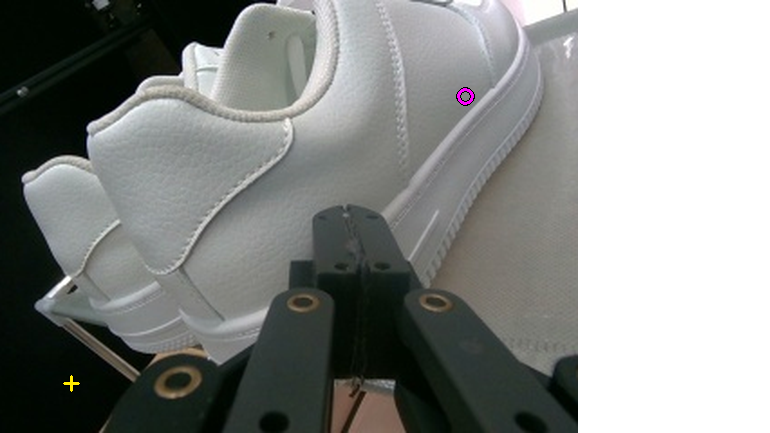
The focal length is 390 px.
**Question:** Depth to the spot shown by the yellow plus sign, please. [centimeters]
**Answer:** 116.2

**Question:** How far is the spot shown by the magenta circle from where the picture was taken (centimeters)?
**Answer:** 15.4

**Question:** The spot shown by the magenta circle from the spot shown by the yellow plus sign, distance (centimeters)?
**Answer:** 133.5

